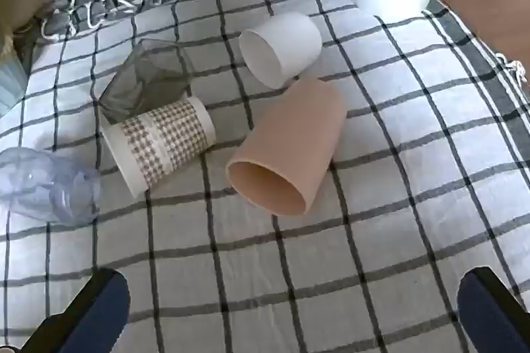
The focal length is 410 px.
Q1. If a detector's box slid from the pink paper cup at (280, 164) onto the patterned paper cup at (159, 140) by mistake, did it slide left or right?
A1. left

Q2. Which direction, left or right from the camera's perspective, does the patterned paper cup at (159, 140) travel if someone pushes it directly toward the pink paper cup at (280, 164)?
A2. right

